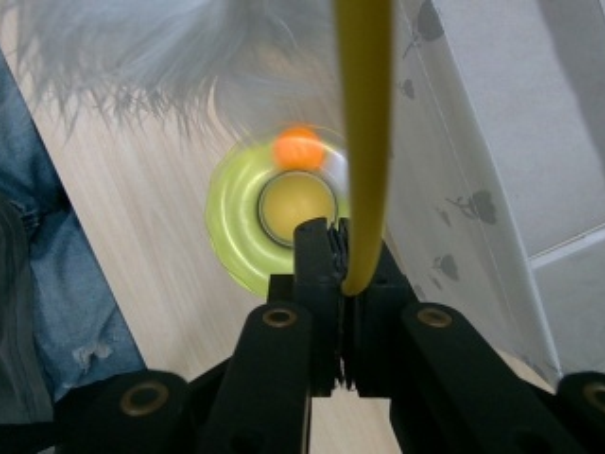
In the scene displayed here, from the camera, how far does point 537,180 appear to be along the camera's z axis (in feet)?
1.31

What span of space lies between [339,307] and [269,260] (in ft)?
0.31

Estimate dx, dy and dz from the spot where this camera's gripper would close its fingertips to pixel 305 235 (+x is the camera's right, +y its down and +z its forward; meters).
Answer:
(-0.006, -0.004, 0.005)

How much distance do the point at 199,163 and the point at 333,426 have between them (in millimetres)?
284

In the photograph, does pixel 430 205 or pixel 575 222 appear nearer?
pixel 430 205

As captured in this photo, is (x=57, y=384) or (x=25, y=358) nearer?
(x=25, y=358)

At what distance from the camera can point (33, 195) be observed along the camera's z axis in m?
0.42

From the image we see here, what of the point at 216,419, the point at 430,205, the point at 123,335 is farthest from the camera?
the point at 123,335

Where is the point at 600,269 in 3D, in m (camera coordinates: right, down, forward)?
(0.251, 0.036, 0.349)

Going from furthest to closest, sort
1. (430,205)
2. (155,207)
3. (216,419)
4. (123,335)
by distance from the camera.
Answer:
(123,335)
(155,207)
(430,205)
(216,419)

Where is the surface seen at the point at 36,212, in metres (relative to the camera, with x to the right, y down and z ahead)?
(-0.268, -0.014, 0.408)

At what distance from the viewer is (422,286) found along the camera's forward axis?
361mm

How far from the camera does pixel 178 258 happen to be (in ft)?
1.25

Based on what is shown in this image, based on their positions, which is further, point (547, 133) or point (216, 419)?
point (547, 133)

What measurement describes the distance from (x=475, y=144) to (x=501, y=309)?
9.7 cm

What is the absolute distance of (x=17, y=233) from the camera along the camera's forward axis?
380 mm

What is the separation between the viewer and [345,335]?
0.293 ft

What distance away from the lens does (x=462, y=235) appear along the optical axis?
0.24 m

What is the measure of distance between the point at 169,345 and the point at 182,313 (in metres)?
0.03

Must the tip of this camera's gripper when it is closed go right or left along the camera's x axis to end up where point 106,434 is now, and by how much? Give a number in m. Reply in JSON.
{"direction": "left", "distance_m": 0.031}

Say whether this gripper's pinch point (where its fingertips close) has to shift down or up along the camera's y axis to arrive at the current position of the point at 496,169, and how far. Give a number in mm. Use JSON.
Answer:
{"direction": "up", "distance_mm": 34}

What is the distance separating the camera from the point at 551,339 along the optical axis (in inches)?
8.00

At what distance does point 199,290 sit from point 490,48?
0.36 m

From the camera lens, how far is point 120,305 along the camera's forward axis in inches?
14.87

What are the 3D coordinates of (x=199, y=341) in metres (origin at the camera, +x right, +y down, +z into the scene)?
(-0.097, 0.108, 0.385)

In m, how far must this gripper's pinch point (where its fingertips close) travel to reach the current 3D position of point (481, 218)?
0.14

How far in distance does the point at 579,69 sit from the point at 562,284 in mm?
211
